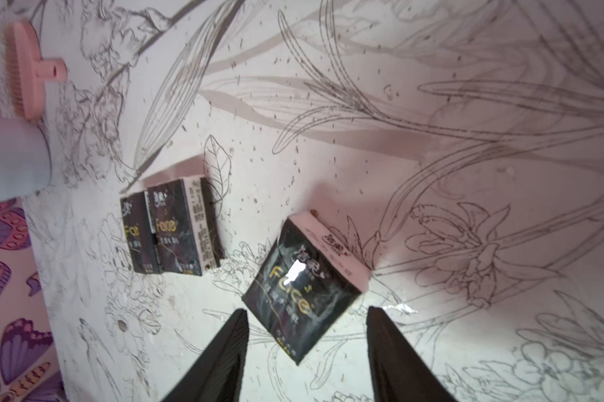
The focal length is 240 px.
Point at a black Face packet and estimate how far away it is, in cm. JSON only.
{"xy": [311, 277], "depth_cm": 11.0}
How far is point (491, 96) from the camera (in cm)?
8.9
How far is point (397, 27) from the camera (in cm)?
10.1
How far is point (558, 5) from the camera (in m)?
0.077
